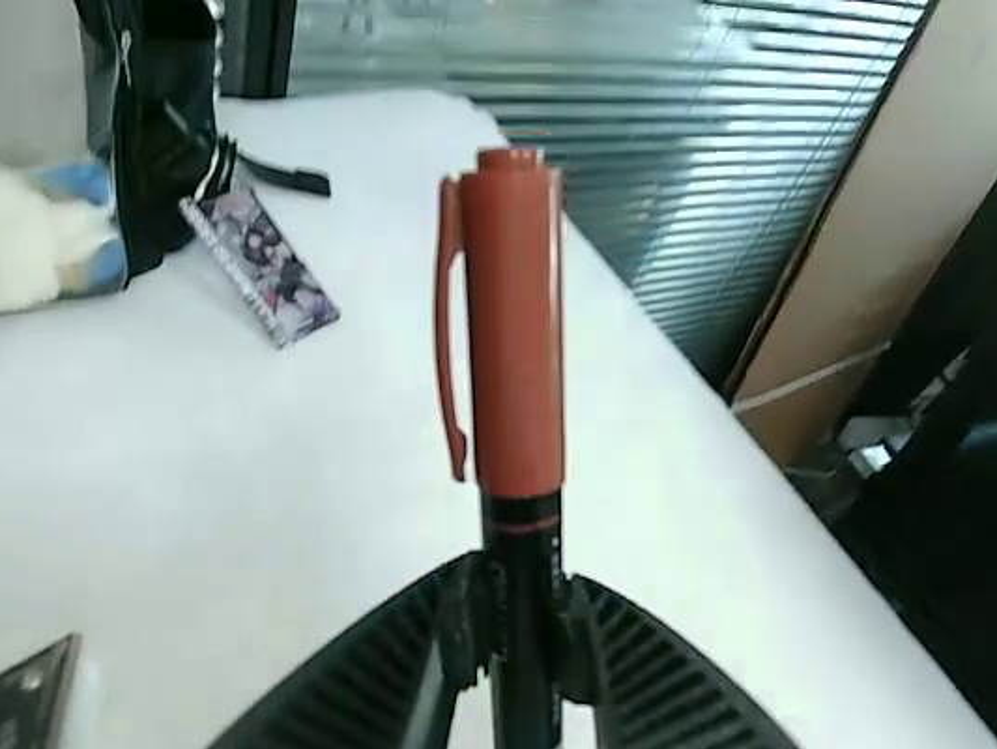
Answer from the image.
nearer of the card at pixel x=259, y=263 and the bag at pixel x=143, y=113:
bag
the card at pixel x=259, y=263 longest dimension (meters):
0.10
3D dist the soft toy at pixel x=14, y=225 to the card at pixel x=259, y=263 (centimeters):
14
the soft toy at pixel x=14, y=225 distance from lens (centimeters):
42
